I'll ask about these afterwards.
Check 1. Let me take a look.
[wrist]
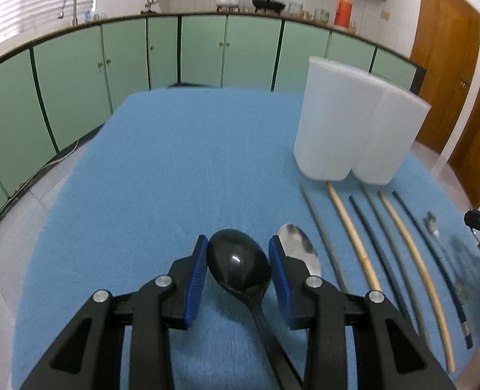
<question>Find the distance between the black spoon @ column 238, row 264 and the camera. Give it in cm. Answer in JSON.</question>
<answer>{"answer_cm": 10.4}</answer>
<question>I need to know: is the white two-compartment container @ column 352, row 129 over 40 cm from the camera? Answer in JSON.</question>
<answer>{"answer": false}</answer>
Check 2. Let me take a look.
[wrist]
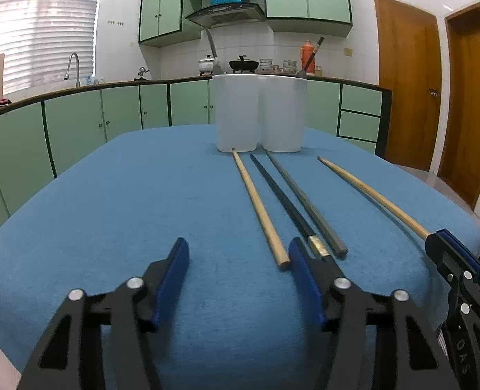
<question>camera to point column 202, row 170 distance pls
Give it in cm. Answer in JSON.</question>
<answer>{"answer_cm": 26.2}</answer>
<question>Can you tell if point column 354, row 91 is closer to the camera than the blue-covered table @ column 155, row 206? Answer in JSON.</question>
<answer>{"answer": false}</answer>
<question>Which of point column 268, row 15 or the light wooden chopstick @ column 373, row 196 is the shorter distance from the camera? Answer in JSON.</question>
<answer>{"answer": "light wooden chopstick @ column 373, row 196"}</answer>
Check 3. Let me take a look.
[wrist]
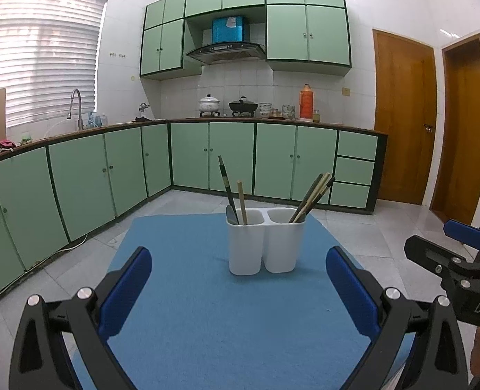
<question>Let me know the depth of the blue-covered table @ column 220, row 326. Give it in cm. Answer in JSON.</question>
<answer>{"answer_cm": 29.7}</answer>
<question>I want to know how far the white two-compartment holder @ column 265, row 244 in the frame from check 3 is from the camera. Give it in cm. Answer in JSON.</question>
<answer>{"answer_cm": 40.9}</answer>
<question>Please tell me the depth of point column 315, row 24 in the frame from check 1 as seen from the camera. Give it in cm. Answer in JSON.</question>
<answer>{"answer_cm": 112.9}</answer>
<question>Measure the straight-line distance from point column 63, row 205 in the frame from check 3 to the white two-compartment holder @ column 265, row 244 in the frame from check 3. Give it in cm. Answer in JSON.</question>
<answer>{"answer_cm": 139.5}</answer>
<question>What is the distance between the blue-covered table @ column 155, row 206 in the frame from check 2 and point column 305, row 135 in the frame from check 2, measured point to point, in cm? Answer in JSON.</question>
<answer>{"answer_cm": 40.0}</answer>
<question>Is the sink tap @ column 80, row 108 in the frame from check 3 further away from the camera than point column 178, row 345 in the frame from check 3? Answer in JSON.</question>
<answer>{"answer": true}</answer>
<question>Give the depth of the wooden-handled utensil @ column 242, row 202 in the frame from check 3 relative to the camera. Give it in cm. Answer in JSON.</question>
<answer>{"answer_cm": 33.5}</answer>
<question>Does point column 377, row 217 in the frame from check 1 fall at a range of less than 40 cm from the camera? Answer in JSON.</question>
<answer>{"answer": true}</answer>
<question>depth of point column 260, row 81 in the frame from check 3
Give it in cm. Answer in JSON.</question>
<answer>{"answer_cm": 218.6}</answer>
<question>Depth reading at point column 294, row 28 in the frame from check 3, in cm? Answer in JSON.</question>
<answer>{"answer_cm": 148.1}</answer>
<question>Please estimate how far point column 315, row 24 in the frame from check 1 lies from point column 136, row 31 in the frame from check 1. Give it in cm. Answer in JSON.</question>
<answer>{"answer_cm": 132.2}</answer>
